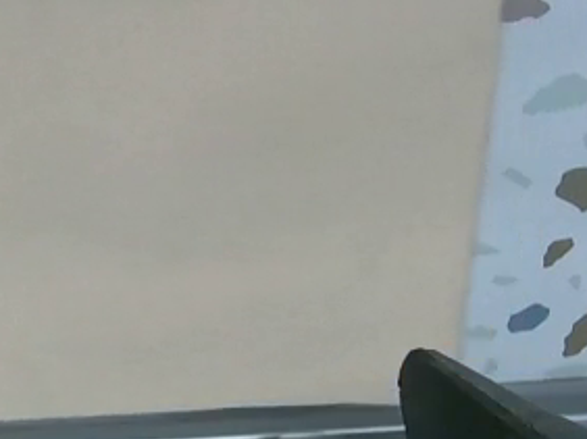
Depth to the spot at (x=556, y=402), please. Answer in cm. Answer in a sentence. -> The camera sees the spot at (x=556, y=402) at a depth of 34.6 centimeters.
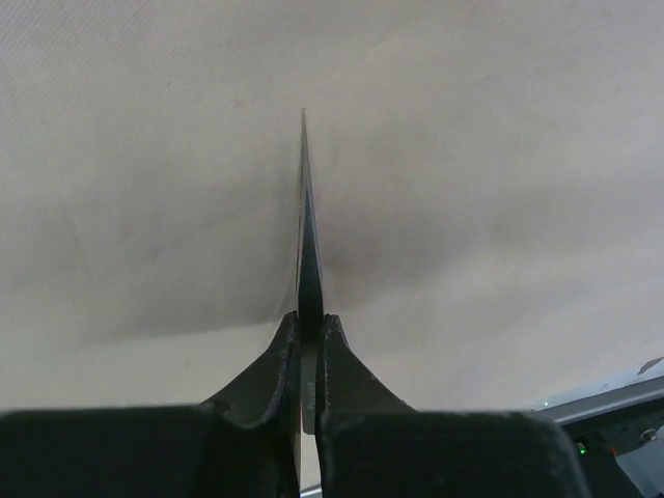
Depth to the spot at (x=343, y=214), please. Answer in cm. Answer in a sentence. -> The camera sees the spot at (x=343, y=214) at a depth of 13.8 centimeters.
